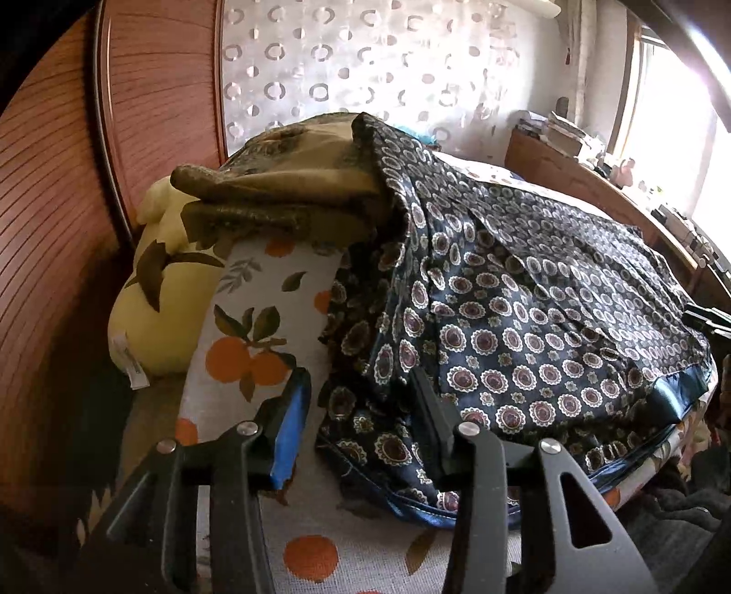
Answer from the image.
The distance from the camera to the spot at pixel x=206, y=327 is 0.143 meters.
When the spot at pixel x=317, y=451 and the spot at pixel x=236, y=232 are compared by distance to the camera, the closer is the spot at pixel x=317, y=451.
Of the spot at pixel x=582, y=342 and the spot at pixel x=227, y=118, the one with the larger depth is the spot at pixel x=227, y=118.
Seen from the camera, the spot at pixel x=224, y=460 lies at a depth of 0.061 meters.
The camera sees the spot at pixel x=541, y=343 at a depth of 0.146 meters.
